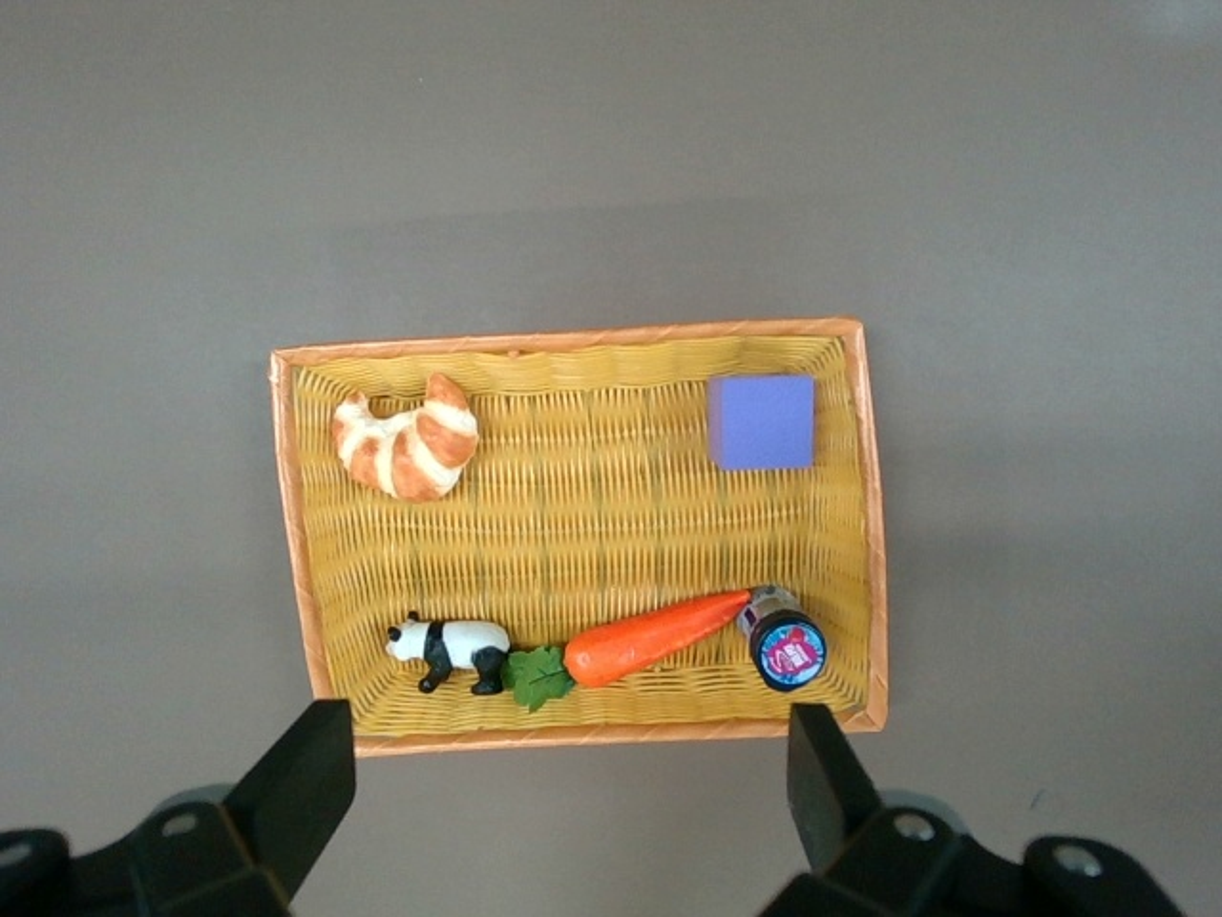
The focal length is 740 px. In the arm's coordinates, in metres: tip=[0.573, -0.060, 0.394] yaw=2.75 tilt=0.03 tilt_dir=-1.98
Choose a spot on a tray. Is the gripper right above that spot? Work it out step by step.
Tray: at (592, 514)
Going straight down, the gripper lands at: (604, 519)
Gap right in the image ≈ -0.009 m
Gap up in the image ≈ 0.004 m
Image right, in the arm's axes = (cos(yaw), sin(yaw)) = (cos(2.75), sin(2.75)) = (-0.924, 0.382)
Image up, in the arm's axes = (-sin(yaw), cos(yaw)) = (-0.382, -0.924)
Move = gap right × image right + gap up × image up = -0.009 × (-0.924, 0.382) + 0.004 × (-0.382, -0.924) = (0.007, -0.007) m
Target = tip + move = (0.573, -0.060) + (0.007, -0.007) = (0.580, -0.067) m
Distance to move = √(0.007² + (-0.007)²) = 0.010 m
Lined up (within 0.02 m)? 0.010 < 0.02, so yes
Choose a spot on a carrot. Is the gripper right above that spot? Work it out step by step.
Carrot: at (613, 650)
Going straight down, the gripper lands at: (604, 519)
Gap right in the image ≈ 0.005 m
Gap up in the image ≈ -0.091 m
Image right, in the arm's axes = (cos(yaw), sin(yaw)) = (cos(2.75), sin(2.75)) = (-0.924, 0.382)
Image up, in the arm's axes = (-sin(yaw), cos(yaw)) = (-0.382, -0.924)
Move = gap right × image right + gap up × image up = 0.005 × (-0.924, 0.382) + (-0.091) × (-0.382, -0.924) = (0.030, 0.086) m
Target = tip + move = (0.573, -0.060) + (0.030, 0.086) = (0.603, 0.026) m
Distance to move = √(0.030² + 0.086²) = 0.091 m
Lined up (within 0.02 m)? 0.091 ≥ 0.02, so no
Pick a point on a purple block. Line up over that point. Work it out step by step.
Purple block: at (760, 415)
Going straight down, the gripper lands at: (604, 519)
Gap right in the image ≈ 0.105 m
Gap up in the image ≈ 0.075 m
Image right, in the arm's axes = (cos(yaw), sin(yaw)) = (cos(2.75), sin(2.75)) = (-0.924, 0.382)
Image up, in the arm's axes = (-sin(yaw), cos(yaw)) = (-0.382, -0.924)
Move = gap right × image right + gap up × image up = 0.105 × (-0.924, 0.382) + 0.075 × (-0.382, -0.924) = (-0.126, -0.029) m
Target = tip + move = (0.573, -0.060) + (-0.126, -0.029) = (0.447, -0.089) m
Distance to move = √((-0.126)² + (-0.029)²) = 0.129 m
Lined up before moving (within 0.02 m)? 0.129 ≥ 0.02, so no
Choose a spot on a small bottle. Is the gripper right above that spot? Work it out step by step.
Small bottle: at (787, 640)
Going straight down, the gripper lands at: (604, 519)
Gap right in the image ≈ 0.118 m
Gap up in the image ≈ -0.070 m
Image right, in the arm's axes = (cos(yaw), sin(yaw)) = (cos(2.75), sin(2.75)) = (-0.924, 0.382)
Image up, in the arm's axes = (-sin(yaw), cos(yaw)) = (-0.382, -0.924)
Move = gap right × image right + gap up × image up = 0.118 × (-0.924, 0.382) + (-0.070) × (-0.382, -0.924) = (-0.082, 0.110) m
Target = tip + move = (0.573, -0.060) + (-0.082, 0.110) = (0.491, 0.050) m
Distance to move = √((-0.082)² + 0.110²) = 0.137 m
Lined up (within 0.02 m)? 0.137 ≥ 0.02, so no
